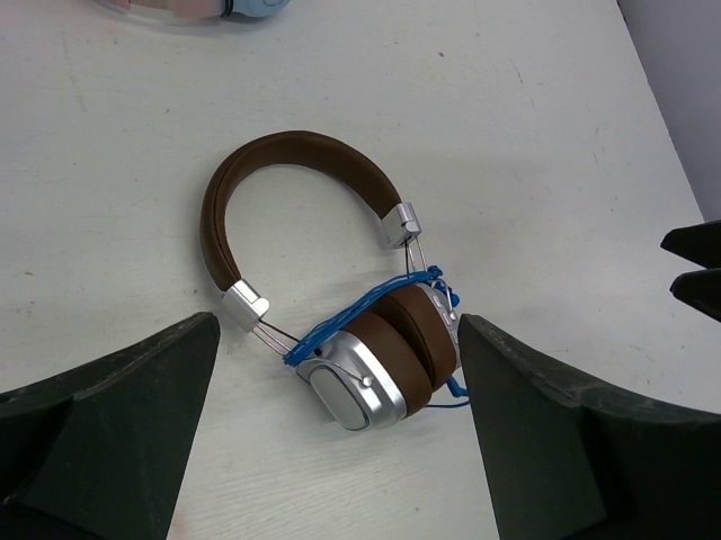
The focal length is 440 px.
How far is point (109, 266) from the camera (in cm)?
27.8
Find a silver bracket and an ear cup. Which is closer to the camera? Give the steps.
Silver bracket: at (401, 225), depth ≈ 33.6 cm
Ear cup: at (389, 348), depth ≈ 26.4 cm
Compare the depths: 26.4 < 33.6
Closer to the camera: ear cup
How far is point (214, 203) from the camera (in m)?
0.280
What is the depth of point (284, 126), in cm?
36.1
